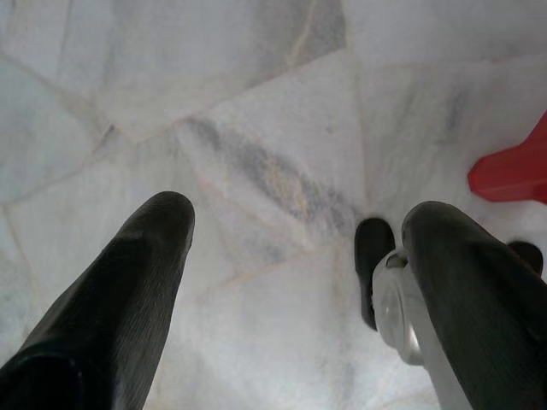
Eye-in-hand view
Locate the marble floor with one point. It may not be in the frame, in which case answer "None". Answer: [256, 102]
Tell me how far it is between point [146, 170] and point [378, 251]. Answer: 0.451 m
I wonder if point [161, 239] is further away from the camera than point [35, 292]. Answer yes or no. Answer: no
